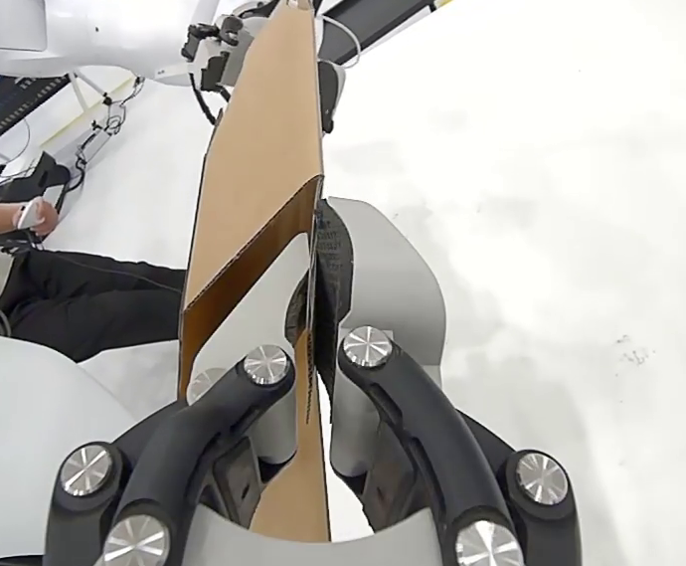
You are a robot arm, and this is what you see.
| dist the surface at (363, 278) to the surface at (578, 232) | 37cm |
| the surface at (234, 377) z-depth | 9cm |
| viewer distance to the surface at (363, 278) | 11cm |
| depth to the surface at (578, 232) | 41cm |
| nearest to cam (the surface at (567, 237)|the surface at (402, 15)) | The surface at (567, 237) |
